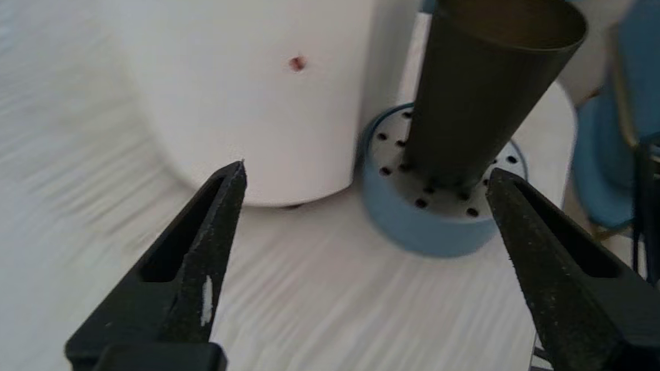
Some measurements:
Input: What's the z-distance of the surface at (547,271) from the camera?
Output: Around 96 mm.
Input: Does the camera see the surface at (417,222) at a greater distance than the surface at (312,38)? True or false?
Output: True.
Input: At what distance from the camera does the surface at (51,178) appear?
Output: Its depth is about 320 mm.
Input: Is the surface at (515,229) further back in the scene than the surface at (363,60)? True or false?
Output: False.
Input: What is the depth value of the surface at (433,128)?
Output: 225 mm, roughly.
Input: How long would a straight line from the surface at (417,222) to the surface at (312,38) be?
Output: Around 141 mm, point to point.
